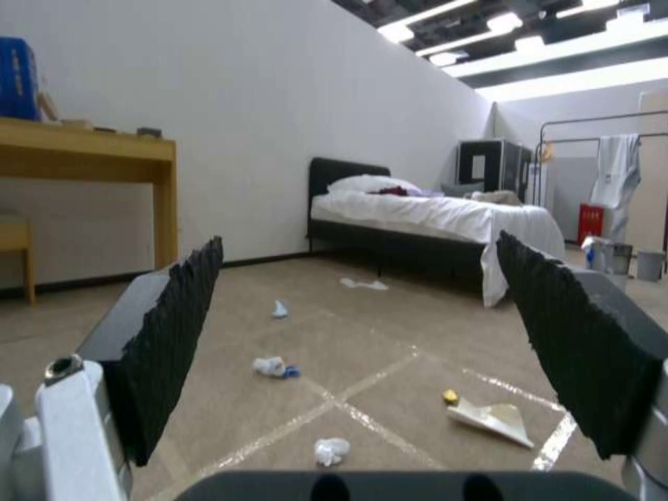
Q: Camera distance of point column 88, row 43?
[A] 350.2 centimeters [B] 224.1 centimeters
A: [B]
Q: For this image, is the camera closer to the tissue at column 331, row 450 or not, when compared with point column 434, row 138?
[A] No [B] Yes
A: [B]
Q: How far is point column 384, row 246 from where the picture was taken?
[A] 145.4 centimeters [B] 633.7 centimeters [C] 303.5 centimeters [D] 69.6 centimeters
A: [C]
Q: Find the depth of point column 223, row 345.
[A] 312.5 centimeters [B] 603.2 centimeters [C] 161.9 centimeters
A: [C]
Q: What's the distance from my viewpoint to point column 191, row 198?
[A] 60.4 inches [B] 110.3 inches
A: [B]
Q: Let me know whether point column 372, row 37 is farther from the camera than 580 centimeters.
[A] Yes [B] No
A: [B]
